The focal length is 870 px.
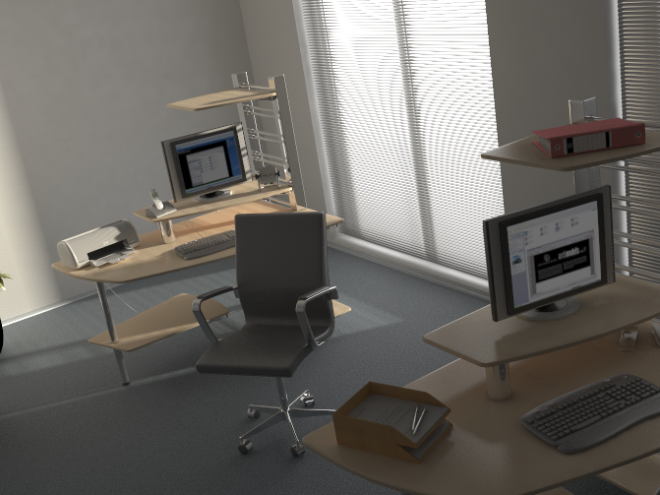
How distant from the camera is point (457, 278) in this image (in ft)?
19.0

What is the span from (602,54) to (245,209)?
97.0 inches

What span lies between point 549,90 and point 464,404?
2196 millimetres

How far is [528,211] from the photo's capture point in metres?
2.98

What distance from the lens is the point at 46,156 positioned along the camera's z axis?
637 cm

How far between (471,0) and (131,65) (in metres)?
2.77

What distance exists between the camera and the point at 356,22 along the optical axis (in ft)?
19.2

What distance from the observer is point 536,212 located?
117 inches

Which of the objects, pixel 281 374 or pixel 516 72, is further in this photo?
pixel 516 72

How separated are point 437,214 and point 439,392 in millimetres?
2842

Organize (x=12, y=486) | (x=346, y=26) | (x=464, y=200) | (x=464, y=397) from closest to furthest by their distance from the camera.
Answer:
1. (x=464, y=397)
2. (x=12, y=486)
3. (x=464, y=200)
4. (x=346, y=26)

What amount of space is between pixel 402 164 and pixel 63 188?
2.52m

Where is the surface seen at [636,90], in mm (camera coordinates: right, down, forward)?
(1475, -756, 4159)

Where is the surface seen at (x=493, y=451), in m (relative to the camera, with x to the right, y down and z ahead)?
(0.50, 0.63, 2.67)

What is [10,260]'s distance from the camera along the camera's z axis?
6.37 metres

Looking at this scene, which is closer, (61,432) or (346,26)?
(61,432)

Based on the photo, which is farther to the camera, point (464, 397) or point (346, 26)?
point (346, 26)

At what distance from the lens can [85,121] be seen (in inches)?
255

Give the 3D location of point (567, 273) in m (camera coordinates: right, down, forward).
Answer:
(0.85, 0.09, 3.09)

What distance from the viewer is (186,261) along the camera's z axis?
4841 millimetres

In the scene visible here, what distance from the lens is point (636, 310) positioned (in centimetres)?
306

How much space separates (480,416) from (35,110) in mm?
4540

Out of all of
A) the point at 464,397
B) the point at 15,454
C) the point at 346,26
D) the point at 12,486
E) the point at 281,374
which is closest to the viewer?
the point at 464,397
